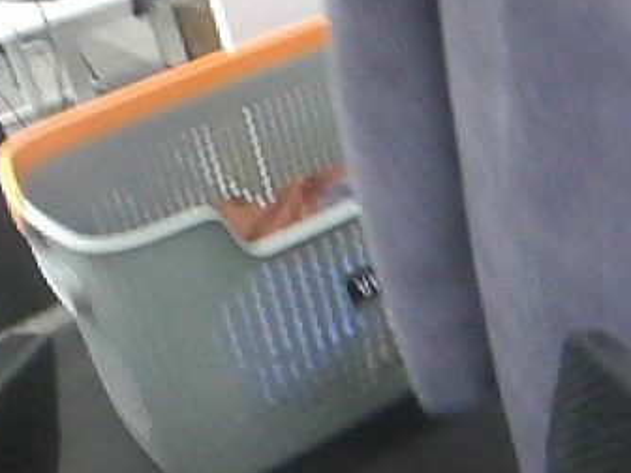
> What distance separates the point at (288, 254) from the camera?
56.8 centimetres
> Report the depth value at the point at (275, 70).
81.2 centimetres
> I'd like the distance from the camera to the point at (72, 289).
57.6 centimetres
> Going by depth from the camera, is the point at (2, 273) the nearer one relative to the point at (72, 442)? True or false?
false
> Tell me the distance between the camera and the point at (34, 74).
295.5 centimetres
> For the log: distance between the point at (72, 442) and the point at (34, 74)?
247.3 centimetres
